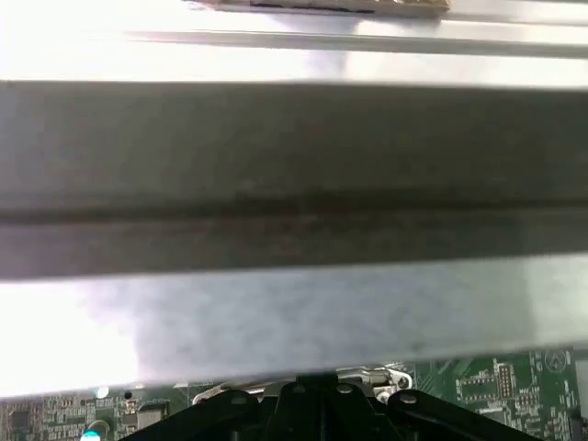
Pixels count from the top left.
How distant is point [222, 417] from point [462, 371]?
1. 3.4 centimetres
2. 14.2 centimetres
3. 6.9 centimetres
2
Is point [504, 372] nearer to the camera than point [222, 417], or the other way round?
1. point [504, 372]
2. point [222, 417]
2
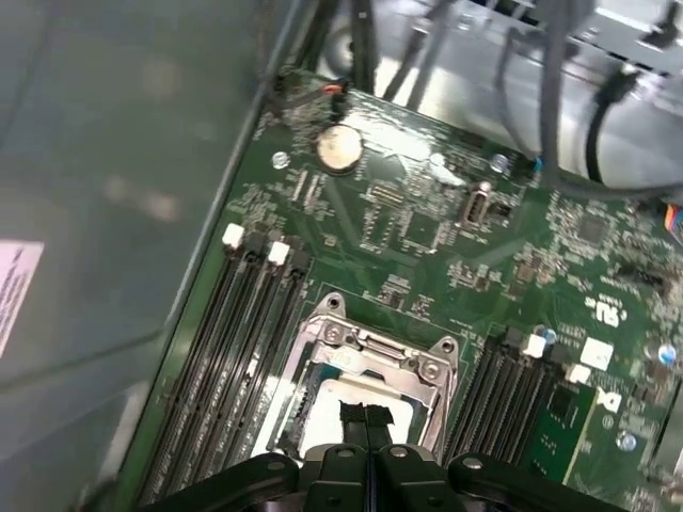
How distant is point [367, 466] from point [67, 227]?
1. 4.6 centimetres
2. 9.3 centimetres
2
Is point [75, 392] nearer to the camera than the cpu at [324, 411], or the other way round?
1. point [75, 392]
2. the cpu at [324, 411]
1
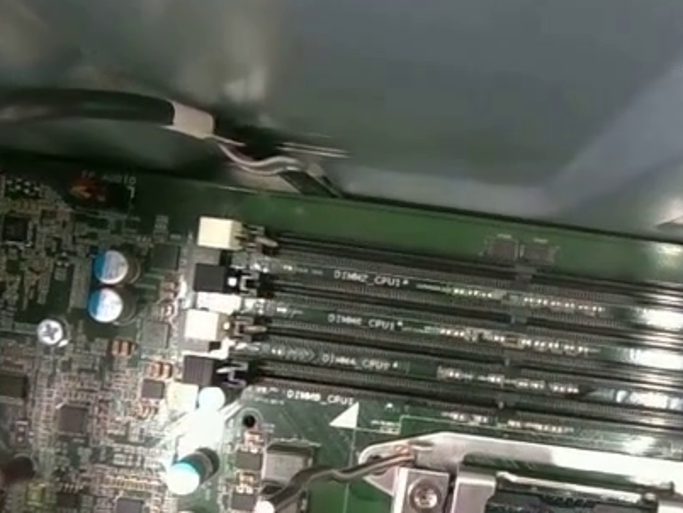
How distant is point [539, 326] from point [7, 116]?
1. 6.6 centimetres
2. 11.7 centimetres
2
Is point [143, 223] nearer to the camera than point [7, 116], or the other way round?
1. point [7, 116]
2. point [143, 223]
1
